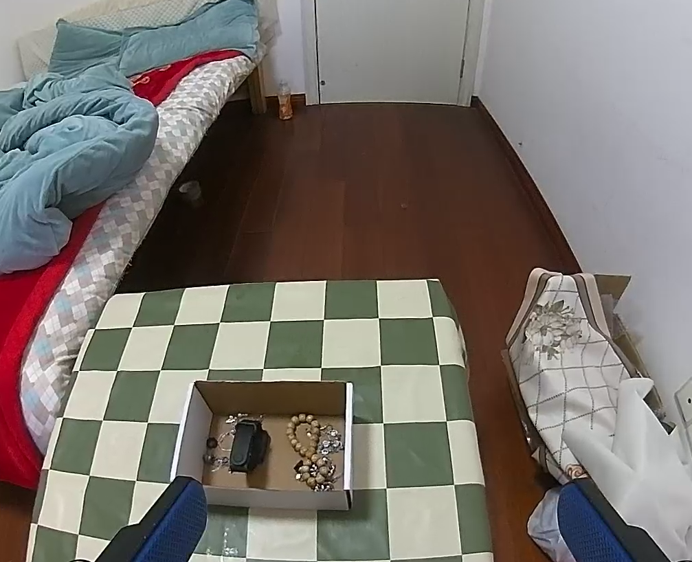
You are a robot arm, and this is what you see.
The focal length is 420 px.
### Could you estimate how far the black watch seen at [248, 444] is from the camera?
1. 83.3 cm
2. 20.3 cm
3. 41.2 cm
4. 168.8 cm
3.

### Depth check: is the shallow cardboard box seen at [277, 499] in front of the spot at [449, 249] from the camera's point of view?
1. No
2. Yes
2.

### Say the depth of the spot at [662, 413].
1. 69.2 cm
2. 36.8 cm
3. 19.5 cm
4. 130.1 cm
1.

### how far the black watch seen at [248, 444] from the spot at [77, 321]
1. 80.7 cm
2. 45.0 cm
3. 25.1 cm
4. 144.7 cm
2.

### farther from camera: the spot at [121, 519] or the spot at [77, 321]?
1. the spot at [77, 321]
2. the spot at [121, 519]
1.

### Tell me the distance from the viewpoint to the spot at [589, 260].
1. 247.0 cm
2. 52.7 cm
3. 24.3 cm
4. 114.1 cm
4.

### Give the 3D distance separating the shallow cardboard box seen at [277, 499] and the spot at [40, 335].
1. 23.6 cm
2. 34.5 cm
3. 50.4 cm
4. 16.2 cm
3.

